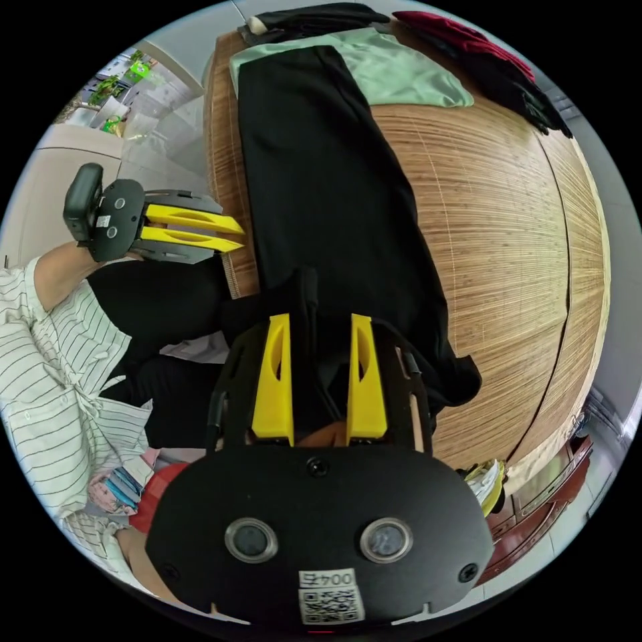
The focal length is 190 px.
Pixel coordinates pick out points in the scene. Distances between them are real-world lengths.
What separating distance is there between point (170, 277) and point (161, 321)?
0.250ft

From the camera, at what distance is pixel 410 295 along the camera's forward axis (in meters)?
0.235

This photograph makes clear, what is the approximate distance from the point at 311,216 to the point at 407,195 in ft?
0.443

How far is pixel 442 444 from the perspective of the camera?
347 millimetres

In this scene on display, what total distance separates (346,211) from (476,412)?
496 millimetres

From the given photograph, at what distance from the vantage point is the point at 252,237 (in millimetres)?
212

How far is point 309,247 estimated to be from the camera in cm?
22.1

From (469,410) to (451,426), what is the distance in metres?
0.057

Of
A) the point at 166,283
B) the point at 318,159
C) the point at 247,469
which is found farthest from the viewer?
the point at 166,283

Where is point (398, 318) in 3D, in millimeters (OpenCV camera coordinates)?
(109, -9, 243)

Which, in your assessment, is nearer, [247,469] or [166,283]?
[247,469]

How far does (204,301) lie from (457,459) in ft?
2.474

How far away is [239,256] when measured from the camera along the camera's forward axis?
236mm

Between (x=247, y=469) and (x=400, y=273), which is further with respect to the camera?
(x=400, y=273)

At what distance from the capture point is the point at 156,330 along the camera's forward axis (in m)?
0.245

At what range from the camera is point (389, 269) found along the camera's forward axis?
0.227 metres

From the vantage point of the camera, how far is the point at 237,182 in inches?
8.07

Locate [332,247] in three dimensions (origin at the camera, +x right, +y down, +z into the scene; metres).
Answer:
(0.017, -0.097, 0.221)

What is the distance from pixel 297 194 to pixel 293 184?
1.5 cm

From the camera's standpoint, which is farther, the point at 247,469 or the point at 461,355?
the point at 461,355

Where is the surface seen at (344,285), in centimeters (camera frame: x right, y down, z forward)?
(3.2, -5.1, 23.4)

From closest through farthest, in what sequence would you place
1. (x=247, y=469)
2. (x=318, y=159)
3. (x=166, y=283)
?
(x=247, y=469) → (x=318, y=159) → (x=166, y=283)

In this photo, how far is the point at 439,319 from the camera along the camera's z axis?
9.12 inches
